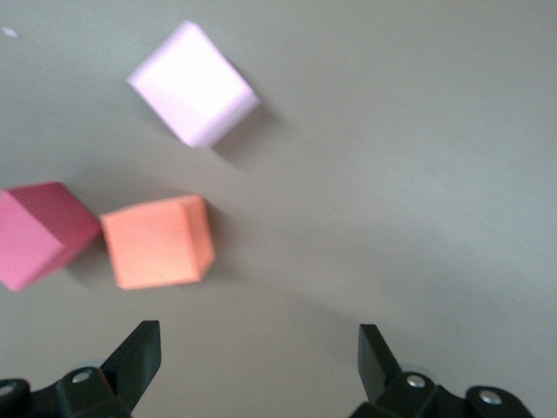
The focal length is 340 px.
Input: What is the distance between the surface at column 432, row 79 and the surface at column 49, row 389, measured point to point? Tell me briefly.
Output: I'd say 31.8 cm.
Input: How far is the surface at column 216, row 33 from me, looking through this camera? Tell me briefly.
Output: Depth: 28.4 cm.
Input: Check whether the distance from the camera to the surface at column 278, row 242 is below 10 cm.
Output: Nope.
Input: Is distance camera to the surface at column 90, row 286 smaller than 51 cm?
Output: Yep.
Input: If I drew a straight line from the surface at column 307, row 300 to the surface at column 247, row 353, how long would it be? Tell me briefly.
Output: About 8.2 cm apart.
